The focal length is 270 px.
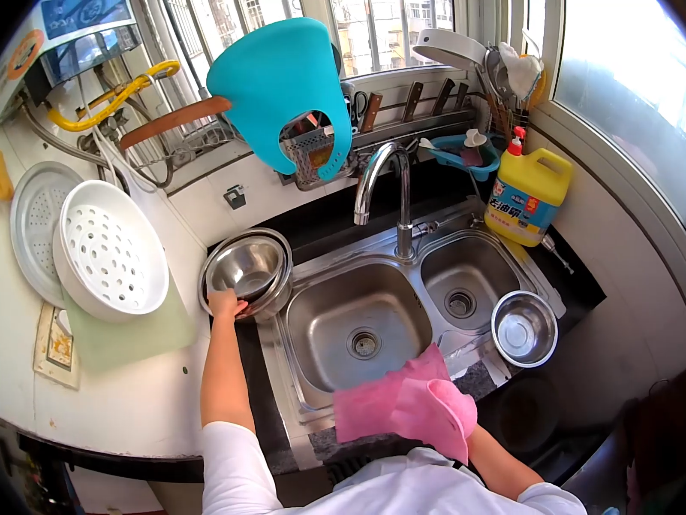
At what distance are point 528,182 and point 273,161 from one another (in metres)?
0.599

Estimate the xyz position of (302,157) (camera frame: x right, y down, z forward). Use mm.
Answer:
(-99, -241, 601)

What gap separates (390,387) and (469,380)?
186 mm

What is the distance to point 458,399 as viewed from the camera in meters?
0.362

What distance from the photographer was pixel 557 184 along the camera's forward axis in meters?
0.495

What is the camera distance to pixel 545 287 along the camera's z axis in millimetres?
580

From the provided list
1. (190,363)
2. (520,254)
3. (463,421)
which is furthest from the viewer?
(520,254)

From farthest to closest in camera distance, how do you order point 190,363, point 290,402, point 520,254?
point 520,254 → point 290,402 → point 190,363

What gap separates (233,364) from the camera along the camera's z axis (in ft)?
1.237

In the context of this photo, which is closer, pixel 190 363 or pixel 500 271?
pixel 190 363

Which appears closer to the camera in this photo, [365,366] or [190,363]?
[190,363]

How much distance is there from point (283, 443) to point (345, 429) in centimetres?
15.1

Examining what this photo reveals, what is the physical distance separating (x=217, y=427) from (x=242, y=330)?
50.6 cm

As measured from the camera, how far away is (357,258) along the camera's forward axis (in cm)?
75.4

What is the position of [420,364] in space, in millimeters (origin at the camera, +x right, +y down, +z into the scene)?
(174, 242, 547)

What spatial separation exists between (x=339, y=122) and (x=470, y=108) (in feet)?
1.789

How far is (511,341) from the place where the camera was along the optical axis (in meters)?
0.533

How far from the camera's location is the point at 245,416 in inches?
11.97

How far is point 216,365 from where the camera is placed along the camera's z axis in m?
0.356

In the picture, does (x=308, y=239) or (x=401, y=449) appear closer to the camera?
(x=401, y=449)

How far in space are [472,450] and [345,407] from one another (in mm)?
281

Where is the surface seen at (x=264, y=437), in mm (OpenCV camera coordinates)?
(-186, 421, 494)

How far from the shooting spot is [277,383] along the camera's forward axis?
56.2 centimetres
